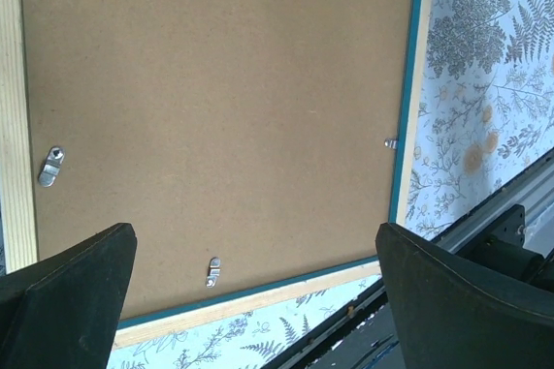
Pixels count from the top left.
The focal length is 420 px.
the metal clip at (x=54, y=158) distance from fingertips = 15.6 cm
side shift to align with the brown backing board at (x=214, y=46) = 3.2 cm to the left
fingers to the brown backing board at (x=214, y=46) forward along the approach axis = 16.9 cm
